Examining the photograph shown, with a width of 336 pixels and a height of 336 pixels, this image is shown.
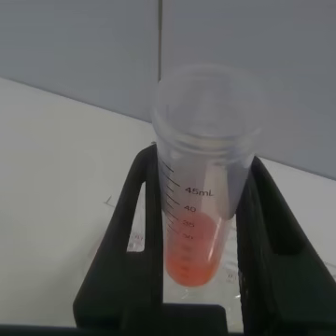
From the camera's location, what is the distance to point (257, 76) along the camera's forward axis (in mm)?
347

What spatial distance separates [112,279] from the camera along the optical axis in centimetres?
7.3

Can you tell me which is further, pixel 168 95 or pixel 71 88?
pixel 71 88

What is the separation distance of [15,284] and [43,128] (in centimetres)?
23.8

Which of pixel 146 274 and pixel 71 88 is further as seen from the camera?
pixel 71 88

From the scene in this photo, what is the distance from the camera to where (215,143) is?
9.1 centimetres

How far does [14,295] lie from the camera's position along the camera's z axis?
270 mm

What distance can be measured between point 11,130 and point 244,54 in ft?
1.11

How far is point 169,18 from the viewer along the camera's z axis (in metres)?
0.35

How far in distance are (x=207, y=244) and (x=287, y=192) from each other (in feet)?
0.89

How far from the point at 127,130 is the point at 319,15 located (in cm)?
27.4

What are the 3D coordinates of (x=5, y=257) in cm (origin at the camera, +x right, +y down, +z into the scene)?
(-16.0, 8.8, 29.7)

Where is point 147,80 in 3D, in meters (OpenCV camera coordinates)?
(-0.027, -0.120, 0.417)

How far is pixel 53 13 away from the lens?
1.376 ft

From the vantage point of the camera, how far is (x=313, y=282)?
71 mm

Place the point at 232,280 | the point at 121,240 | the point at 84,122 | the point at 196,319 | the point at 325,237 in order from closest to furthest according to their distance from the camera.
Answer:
the point at 196,319
the point at 121,240
the point at 232,280
the point at 325,237
the point at 84,122

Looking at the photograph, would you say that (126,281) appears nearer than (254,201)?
Yes

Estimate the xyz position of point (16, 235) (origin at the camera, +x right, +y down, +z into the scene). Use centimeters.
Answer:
(-15.7, 7.0, 31.5)

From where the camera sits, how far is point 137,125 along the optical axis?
17.82 inches

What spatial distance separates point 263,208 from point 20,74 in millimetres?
539

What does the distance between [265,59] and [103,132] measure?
0.24 meters

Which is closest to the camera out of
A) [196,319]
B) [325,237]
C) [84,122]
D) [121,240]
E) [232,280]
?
[196,319]

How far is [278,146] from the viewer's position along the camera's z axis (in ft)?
1.28
